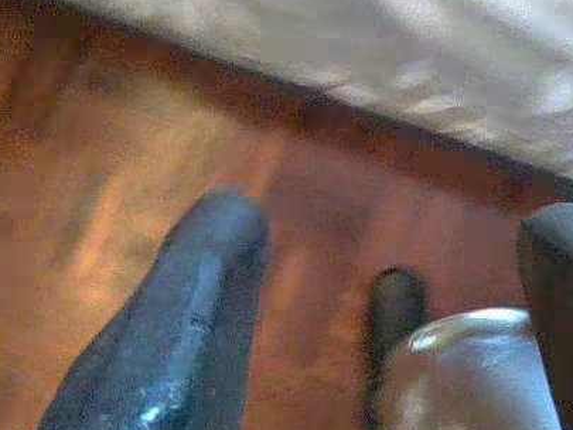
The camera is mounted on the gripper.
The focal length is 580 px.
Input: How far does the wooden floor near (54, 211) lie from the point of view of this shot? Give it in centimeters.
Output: around 72.5 centimeters
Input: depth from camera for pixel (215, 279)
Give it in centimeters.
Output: around 7.3 centimeters
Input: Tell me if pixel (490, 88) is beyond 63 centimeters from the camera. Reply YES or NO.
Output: NO
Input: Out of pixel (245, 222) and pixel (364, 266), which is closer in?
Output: pixel (245, 222)
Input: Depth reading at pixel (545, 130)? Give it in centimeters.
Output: around 34.7 centimeters
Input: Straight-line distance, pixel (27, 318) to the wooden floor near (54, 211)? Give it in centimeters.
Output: around 13.1 centimeters
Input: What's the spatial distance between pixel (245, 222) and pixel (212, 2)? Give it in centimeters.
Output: around 29.1 centimeters
